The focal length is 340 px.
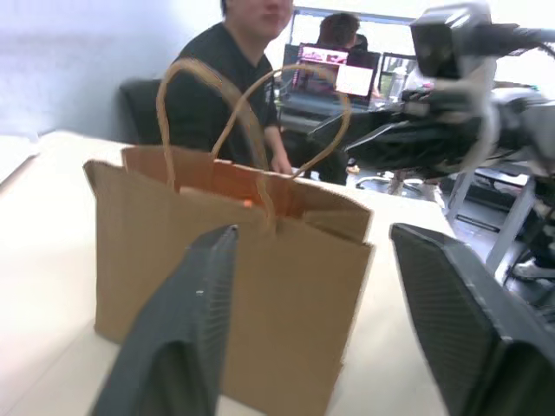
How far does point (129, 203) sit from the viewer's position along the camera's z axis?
244mm

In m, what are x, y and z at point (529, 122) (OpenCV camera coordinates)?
(0.205, -0.072, 0.276)

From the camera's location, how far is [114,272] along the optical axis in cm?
27.8

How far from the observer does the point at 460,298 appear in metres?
0.066

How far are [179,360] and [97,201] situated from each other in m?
0.230

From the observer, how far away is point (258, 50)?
3.069ft

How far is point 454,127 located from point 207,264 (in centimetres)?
24.3

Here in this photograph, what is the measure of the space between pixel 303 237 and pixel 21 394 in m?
0.258

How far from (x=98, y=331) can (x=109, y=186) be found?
160 millimetres

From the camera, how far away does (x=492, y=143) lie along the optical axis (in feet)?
0.857

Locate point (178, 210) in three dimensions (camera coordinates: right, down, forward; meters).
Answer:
(-0.067, 0.000, 0.231)

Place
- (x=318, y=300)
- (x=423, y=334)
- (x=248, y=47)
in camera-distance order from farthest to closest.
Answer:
(x=248, y=47) → (x=318, y=300) → (x=423, y=334)

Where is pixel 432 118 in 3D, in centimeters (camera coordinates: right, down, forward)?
(11.5, -6.8, 25.2)

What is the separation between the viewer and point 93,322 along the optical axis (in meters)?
0.335

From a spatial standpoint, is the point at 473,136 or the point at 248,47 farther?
the point at 248,47

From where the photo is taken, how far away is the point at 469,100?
0.817 feet

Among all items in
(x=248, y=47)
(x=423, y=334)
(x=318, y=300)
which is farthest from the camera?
(x=248, y=47)

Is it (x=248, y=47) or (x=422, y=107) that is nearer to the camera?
(x=422, y=107)

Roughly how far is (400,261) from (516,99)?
0.266 metres

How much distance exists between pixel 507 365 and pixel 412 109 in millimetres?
228

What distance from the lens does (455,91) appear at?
0.812 feet

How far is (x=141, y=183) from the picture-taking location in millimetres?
234

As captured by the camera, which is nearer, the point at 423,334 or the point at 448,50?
the point at 423,334
